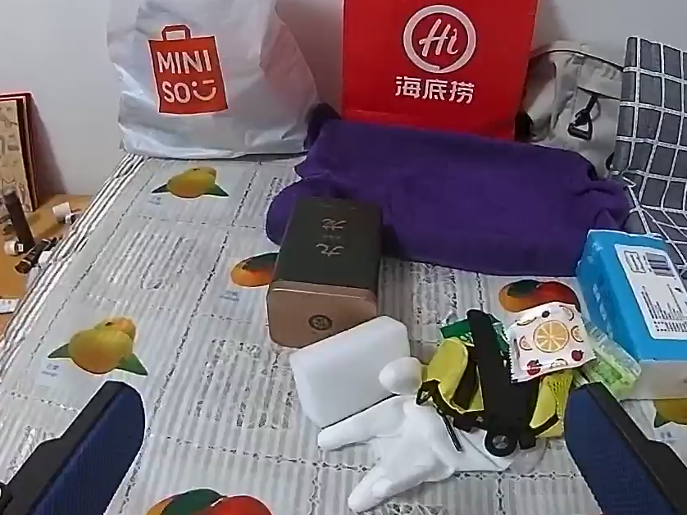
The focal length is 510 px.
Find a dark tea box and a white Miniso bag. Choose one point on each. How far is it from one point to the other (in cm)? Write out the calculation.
Dark tea box: pixel (324, 272), depth: about 37.0 cm
White Miniso bag: pixel (201, 34), depth: about 46.9 cm
Difference in the image plane: about 27.1 cm
Depth difference = 46.9 - 37.0 = 9.9 cm
Total distance = sqrt(difference in the image plane^2 + depth difference^2) = sqrt(27.1^2 + 9.9^2) = 28.9 cm
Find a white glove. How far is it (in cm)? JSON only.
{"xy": [398, 453], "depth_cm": 30.7}
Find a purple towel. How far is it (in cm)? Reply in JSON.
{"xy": [447, 198], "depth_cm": 55.9}
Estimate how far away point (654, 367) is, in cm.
33.0
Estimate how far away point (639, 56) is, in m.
0.502
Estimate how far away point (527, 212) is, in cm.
54.8
